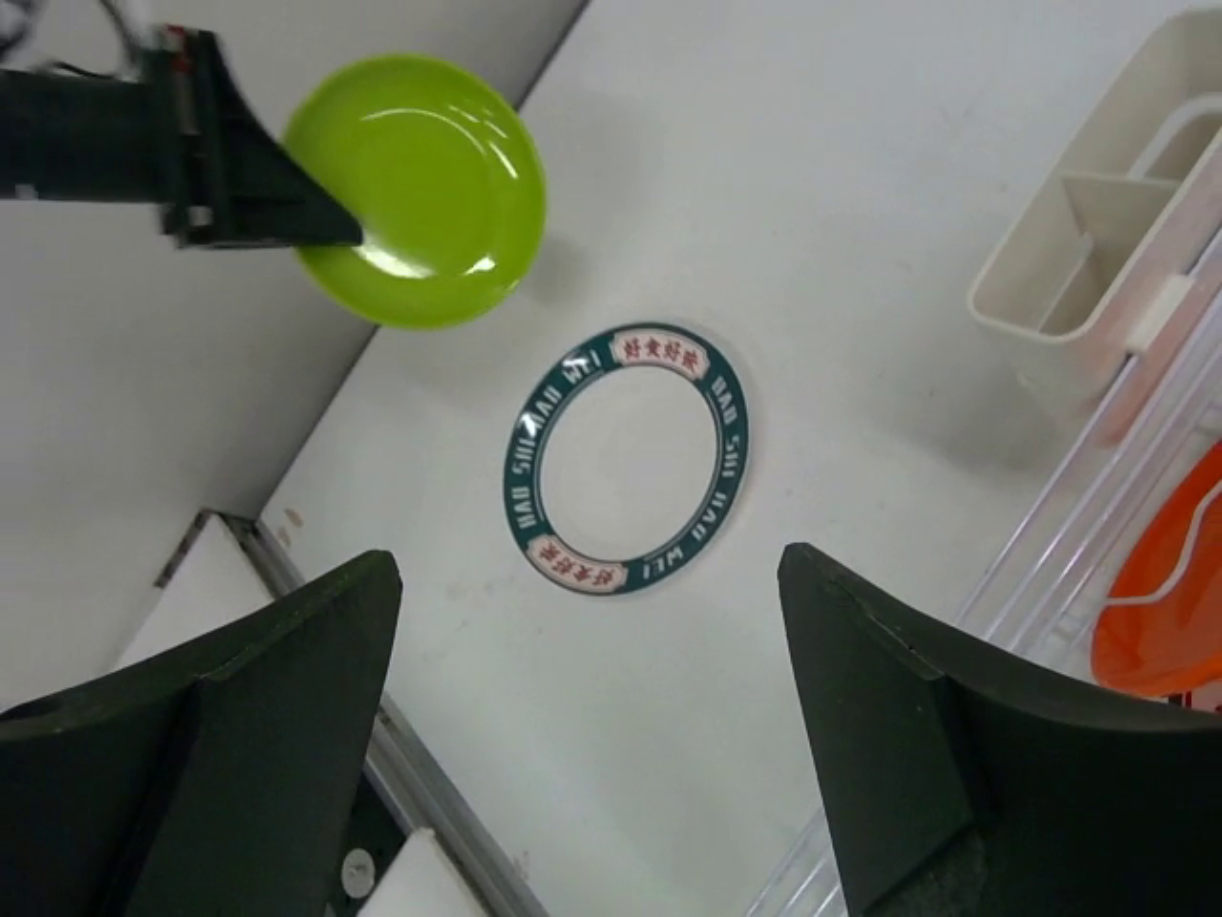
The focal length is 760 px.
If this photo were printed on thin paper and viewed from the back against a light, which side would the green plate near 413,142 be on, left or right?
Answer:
Right.
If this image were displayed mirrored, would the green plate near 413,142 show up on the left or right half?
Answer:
Right.
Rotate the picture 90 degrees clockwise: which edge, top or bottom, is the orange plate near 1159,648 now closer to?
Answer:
Bottom.
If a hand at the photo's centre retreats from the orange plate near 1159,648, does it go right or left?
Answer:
Left.
